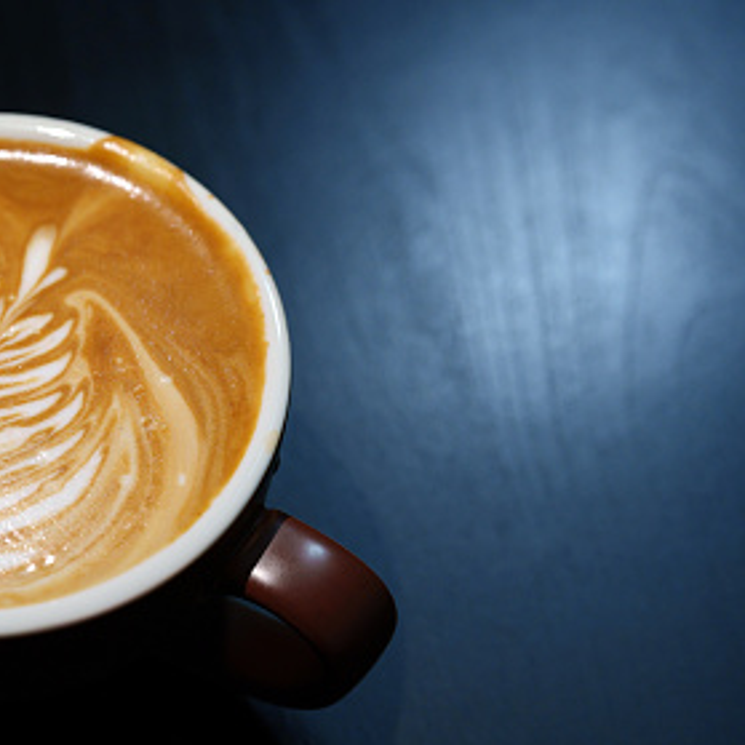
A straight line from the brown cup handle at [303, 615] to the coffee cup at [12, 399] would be 6.3 centimeters long.
